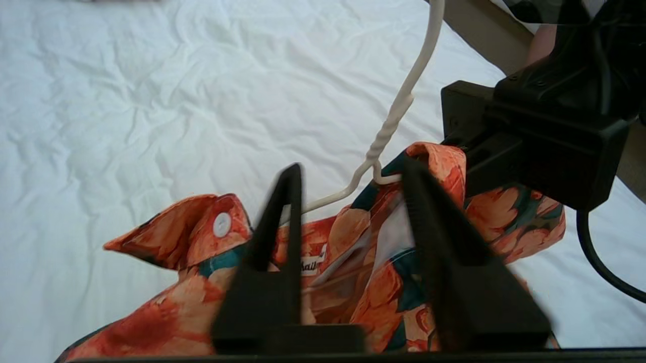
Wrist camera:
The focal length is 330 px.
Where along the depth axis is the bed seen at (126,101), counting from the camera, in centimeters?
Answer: Roughly 59.3 cm from the viewpoint.
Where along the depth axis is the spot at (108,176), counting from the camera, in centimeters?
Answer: Roughly 51.2 cm from the viewpoint.
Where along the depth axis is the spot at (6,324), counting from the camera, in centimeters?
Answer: Roughly 40.0 cm from the viewpoint.
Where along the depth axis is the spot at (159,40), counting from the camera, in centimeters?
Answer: Roughly 68.0 cm from the viewpoint.
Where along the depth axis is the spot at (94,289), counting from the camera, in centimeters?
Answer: Roughly 42.9 cm from the viewpoint.
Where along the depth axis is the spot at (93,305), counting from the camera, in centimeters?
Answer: Roughly 41.9 cm from the viewpoint.
